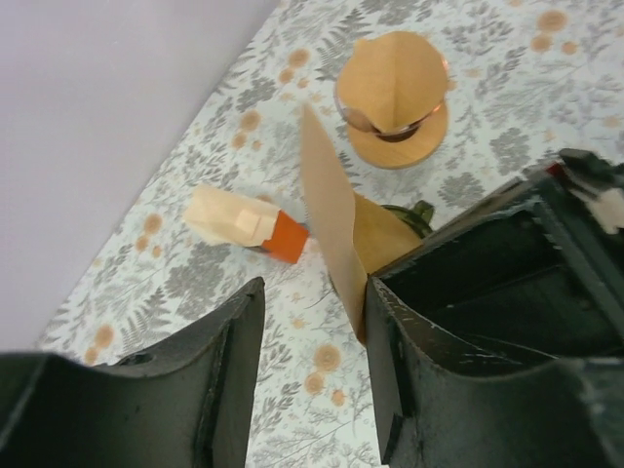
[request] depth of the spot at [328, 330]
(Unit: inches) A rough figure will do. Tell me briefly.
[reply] Relative to the camera, the spot at [328, 330] sits at a depth of 22 inches.
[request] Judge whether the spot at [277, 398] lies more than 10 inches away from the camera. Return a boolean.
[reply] True
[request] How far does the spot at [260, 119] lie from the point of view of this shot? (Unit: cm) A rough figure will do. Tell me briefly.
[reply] The z-distance from the camera to the spot at [260, 119] is 69 centimetres.
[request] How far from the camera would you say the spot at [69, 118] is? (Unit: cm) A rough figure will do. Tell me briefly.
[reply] In camera coordinates, the spot at [69, 118] has a depth of 56 centimetres.
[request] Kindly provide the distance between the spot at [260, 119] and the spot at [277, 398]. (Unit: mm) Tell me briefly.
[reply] Between the spot at [260, 119] and the spot at [277, 398], the distance is 469 millimetres.
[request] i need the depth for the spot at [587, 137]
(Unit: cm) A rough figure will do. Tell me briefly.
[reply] The distance from the camera to the spot at [587, 137] is 52 centimetres.
